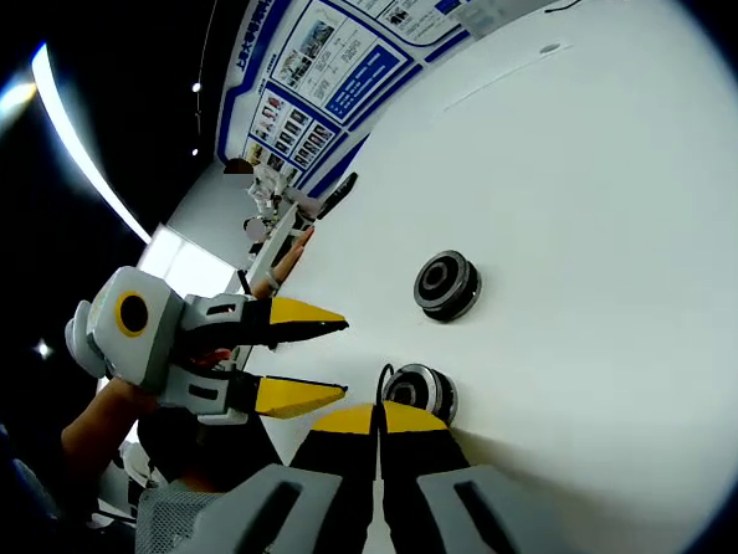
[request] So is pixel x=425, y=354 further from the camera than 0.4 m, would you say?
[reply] Nope
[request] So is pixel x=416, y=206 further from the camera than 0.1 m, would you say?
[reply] Yep
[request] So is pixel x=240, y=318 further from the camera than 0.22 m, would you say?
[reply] Nope
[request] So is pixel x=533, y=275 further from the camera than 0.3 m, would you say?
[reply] Nope
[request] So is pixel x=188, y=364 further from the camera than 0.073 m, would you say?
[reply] Yep
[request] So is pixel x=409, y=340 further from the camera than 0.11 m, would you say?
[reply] Yep
